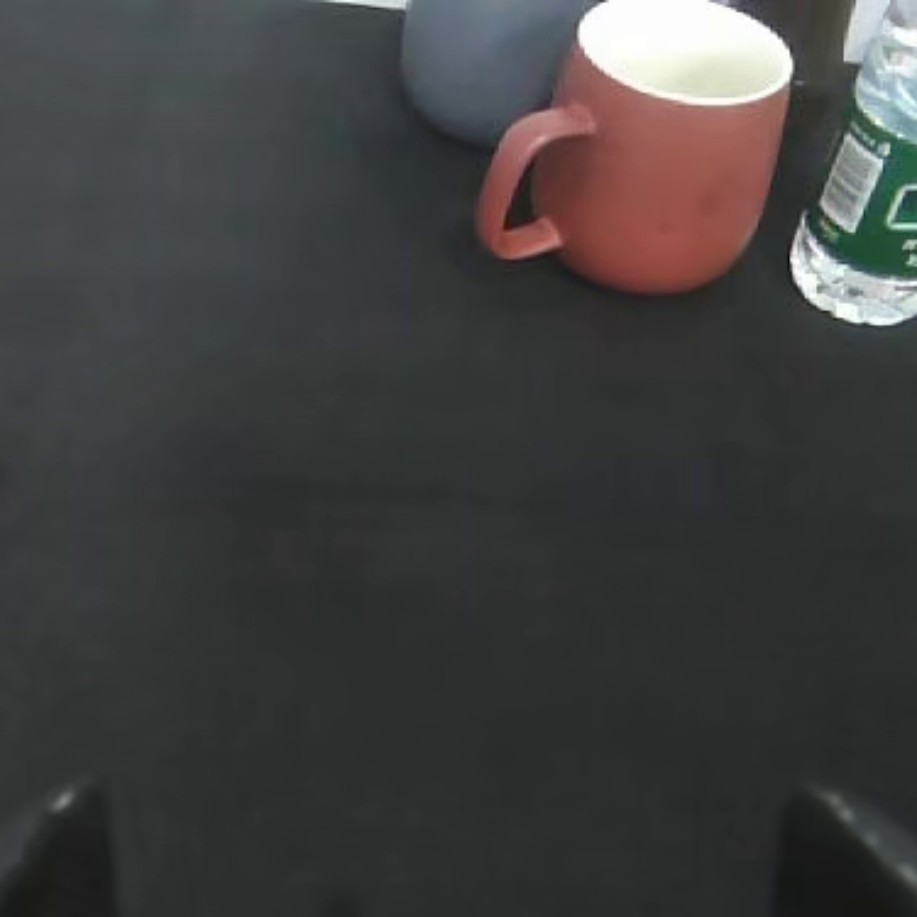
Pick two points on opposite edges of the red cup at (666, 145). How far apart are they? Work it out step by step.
Actual size ~ 9.0 cm
Edge pixels: (542, 113), (771, 173)
Apparent size = sqrt((771 - 542)**2 + (173 - 113)**2) = 237 px
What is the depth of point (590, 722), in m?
0.336
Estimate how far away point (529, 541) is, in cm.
37.7
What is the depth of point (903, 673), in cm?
35.6
